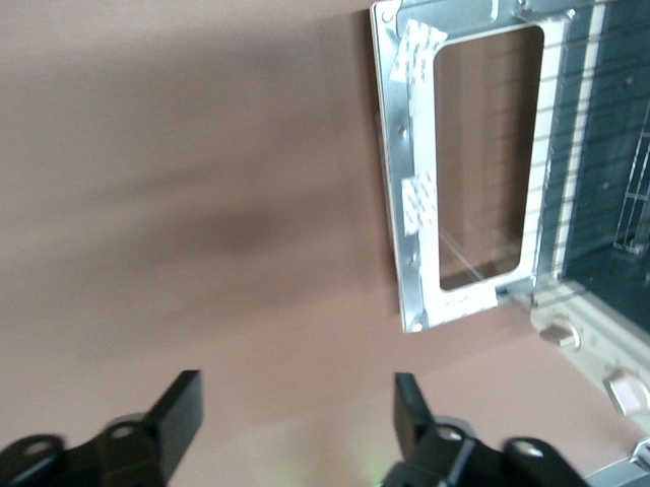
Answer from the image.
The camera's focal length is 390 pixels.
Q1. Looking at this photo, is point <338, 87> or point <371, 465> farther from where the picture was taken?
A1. Point <371, 465> lies farther out.

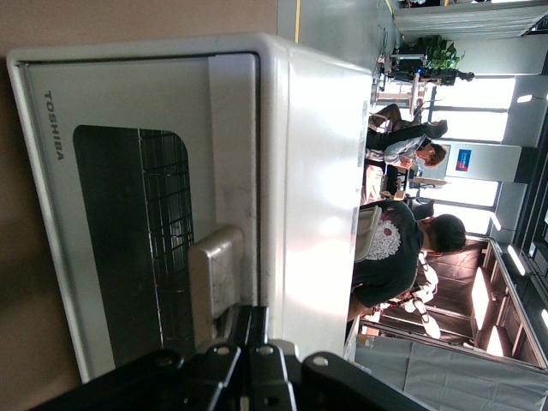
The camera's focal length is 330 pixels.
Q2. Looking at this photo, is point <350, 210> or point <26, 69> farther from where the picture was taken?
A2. Point <350, 210> lies farther out.

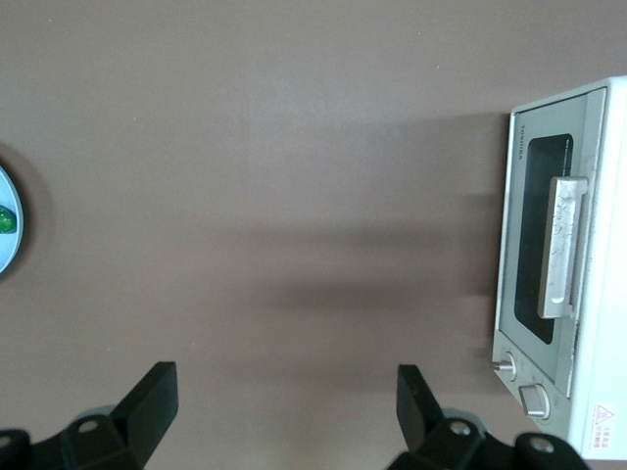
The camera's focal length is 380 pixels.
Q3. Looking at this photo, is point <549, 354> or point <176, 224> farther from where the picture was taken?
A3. Point <176, 224> lies farther out.

